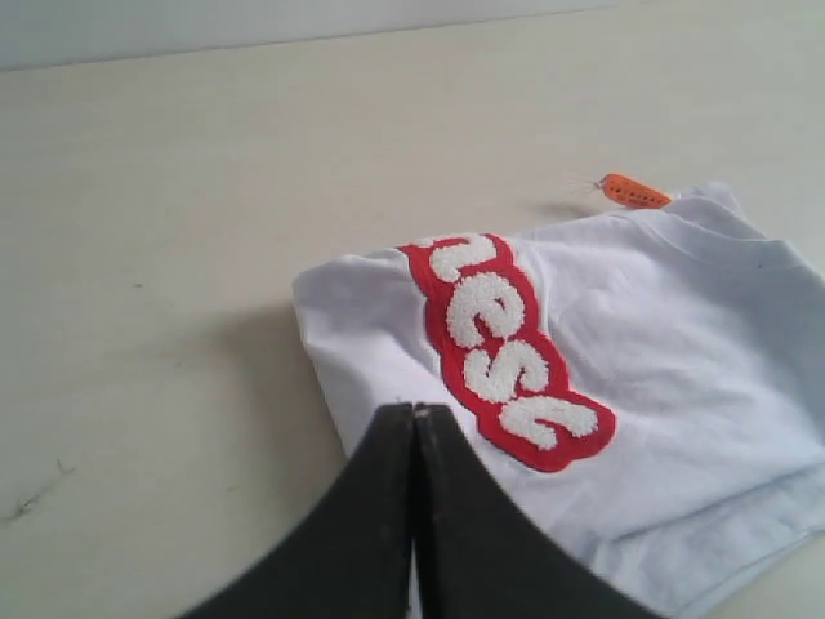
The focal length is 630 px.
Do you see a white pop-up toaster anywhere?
No
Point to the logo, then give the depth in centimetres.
x=505, y=346, 34.2 cm
